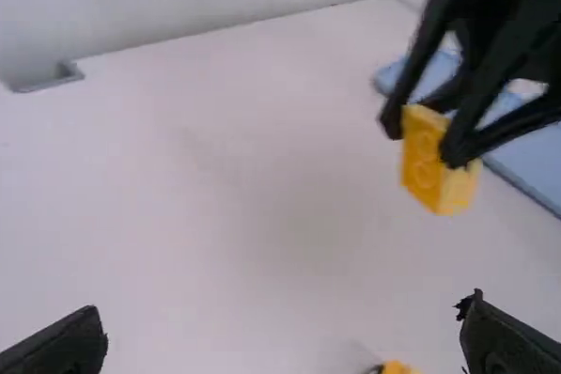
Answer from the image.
How much approach distance remains between the fingertips and the orange block at (444,190)? In centimetres, please. Leave out the unit.
Answer:
7.2
Before grasping the orange block at (444,190), does the gripper need to go left? True or false?
Answer:
False
The orange block at (444,190): how far above or below the gripper axis, as the wrist camera sees it? In centimetres, please.
Answer:
0.3 up
